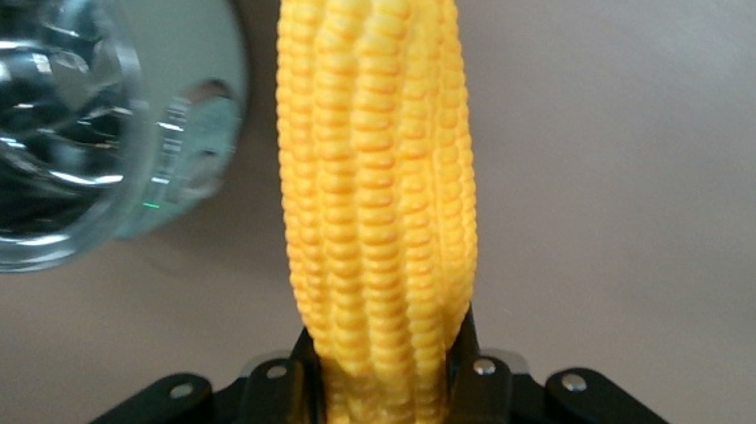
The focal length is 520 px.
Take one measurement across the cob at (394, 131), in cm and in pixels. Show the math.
Physical size ~ 4.5 cm
Endpoints: (278, 139), (468, 126)
Apparent size = sqrt((468 - 278)**2 + (139 - 126)**2) = 190 px
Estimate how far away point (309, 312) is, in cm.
12.4
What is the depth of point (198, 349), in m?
0.485
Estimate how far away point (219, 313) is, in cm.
46.9
